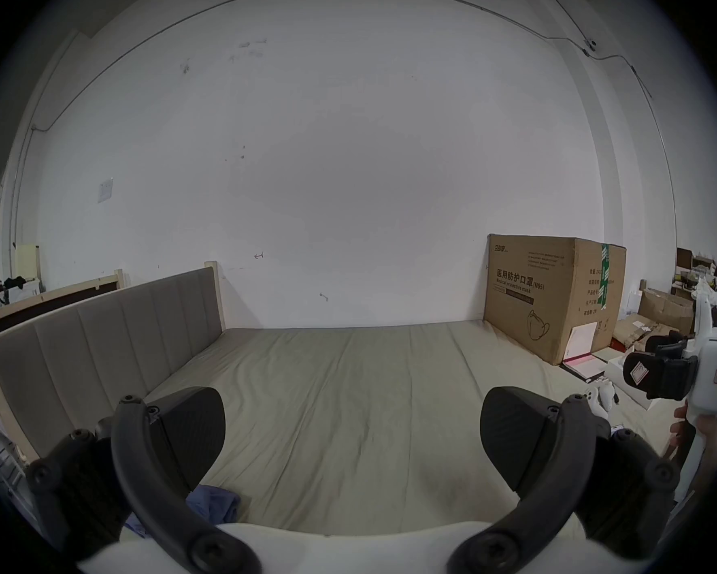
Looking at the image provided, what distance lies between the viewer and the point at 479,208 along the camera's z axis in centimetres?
111.7

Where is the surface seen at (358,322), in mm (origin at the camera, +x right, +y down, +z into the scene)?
(2, 187, 1199)

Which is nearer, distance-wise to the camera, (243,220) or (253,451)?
(253,451)

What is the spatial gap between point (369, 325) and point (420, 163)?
890 mm

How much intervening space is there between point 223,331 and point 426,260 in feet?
3.787

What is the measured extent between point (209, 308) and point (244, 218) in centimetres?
48.4

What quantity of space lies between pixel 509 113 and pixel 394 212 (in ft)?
3.536

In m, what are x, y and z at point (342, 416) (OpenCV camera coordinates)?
(-0.040, 0.337, 0.540)

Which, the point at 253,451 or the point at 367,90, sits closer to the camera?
the point at 253,451

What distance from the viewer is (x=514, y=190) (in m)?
1.097

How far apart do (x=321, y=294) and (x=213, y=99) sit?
4.470 feet

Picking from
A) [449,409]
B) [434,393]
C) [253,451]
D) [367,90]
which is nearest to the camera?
[253,451]

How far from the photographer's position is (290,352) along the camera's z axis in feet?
2.947

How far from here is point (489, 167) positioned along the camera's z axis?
3.490 ft

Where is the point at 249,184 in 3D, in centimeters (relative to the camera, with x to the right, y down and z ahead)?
(-55.6, -52.4, 102.0)

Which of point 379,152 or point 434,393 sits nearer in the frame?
point 434,393

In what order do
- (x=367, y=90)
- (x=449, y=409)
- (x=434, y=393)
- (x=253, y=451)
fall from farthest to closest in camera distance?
1. (x=367, y=90)
2. (x=434, y=393)
3. (x=449, y=409)
4. (x=253, y=451)

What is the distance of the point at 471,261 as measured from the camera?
1.181 meters

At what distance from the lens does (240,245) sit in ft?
3.545

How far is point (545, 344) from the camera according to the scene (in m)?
0.723

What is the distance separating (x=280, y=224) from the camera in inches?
42.38

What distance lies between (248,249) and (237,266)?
111 millimetres

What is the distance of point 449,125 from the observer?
1.004 meters
